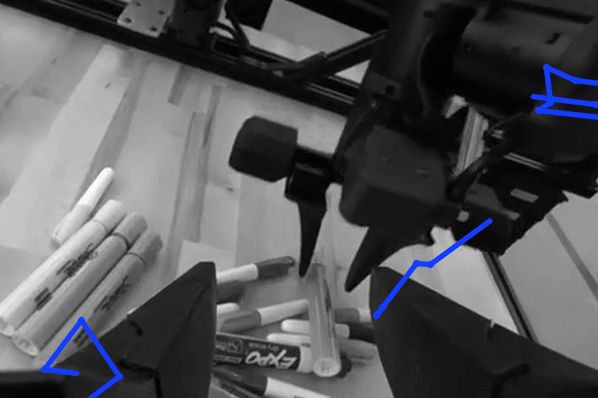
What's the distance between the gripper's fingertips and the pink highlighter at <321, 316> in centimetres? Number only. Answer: 21.1
